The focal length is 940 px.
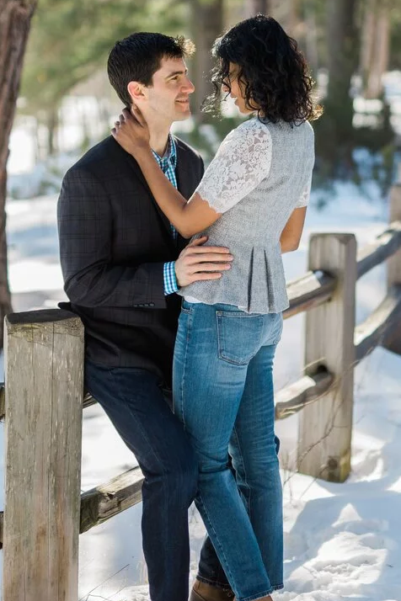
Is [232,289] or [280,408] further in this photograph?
[280,408]

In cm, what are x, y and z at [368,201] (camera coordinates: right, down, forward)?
(201, -118, 1111)

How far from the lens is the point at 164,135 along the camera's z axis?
117 inches

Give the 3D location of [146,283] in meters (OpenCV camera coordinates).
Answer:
(-0.16, -0.05, 2.78)

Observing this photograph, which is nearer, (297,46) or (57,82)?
(297,46)

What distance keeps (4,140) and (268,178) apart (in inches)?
115

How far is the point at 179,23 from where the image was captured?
887 inches

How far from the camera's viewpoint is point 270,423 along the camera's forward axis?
3.08m

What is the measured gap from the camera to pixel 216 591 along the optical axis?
326cm

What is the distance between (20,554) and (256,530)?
2.49ft

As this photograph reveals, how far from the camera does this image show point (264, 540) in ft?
10.2

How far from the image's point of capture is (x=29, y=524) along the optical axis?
2.85 meters

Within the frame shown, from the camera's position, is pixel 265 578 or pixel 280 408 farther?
pixel 280 408

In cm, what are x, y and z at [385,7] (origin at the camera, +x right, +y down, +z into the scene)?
(601, -953, 2976)

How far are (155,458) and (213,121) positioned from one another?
1121 cm

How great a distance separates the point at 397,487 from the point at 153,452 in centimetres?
200

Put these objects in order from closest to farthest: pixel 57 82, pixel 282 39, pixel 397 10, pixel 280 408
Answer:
pixel 282 39 → pixel 280 408 → pixel 57 82 → pixel 397 10

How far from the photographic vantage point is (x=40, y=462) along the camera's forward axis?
2816mm

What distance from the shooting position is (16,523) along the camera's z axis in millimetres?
2840

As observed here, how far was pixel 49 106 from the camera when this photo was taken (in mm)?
22770

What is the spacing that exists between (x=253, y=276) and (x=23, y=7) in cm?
292

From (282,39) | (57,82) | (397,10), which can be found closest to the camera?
(282,39)

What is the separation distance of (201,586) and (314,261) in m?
1.66
